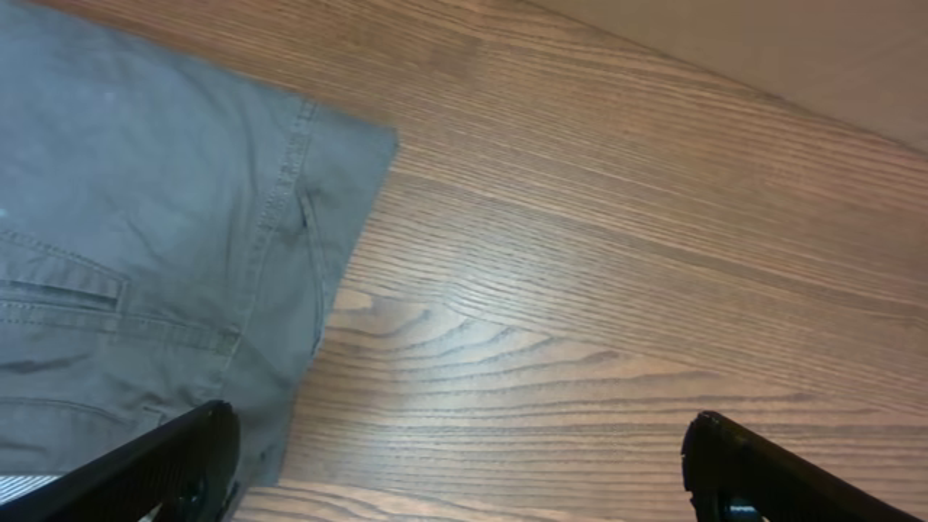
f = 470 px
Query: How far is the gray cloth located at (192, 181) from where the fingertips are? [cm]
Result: ~24 cm.
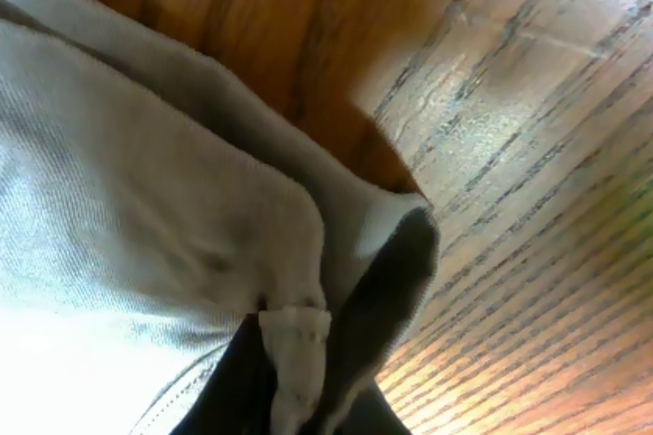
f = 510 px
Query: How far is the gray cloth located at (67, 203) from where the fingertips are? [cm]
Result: ~5 cm.
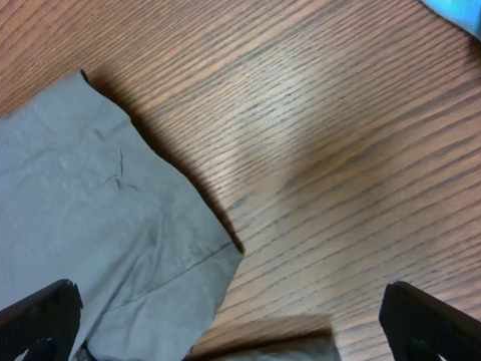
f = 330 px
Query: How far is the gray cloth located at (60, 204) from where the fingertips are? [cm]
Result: ~23 cm.
